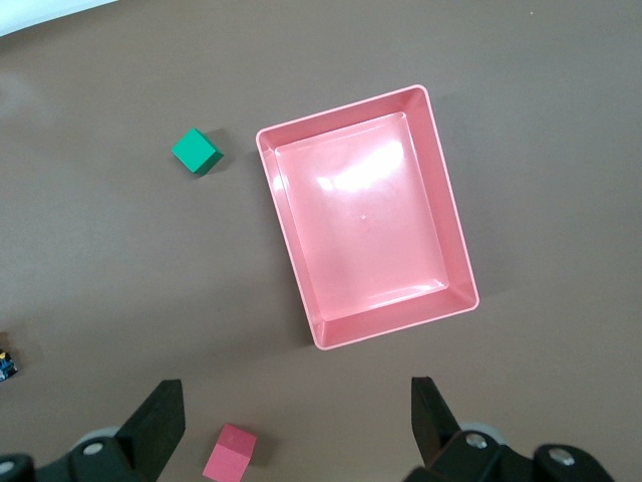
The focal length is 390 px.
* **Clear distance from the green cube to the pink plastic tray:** 7 centimeters
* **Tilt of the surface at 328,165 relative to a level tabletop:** 1 degree
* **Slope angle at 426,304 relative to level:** 83 degrees
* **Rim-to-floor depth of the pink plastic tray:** 9 centimeters
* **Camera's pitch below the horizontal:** 84 degrees
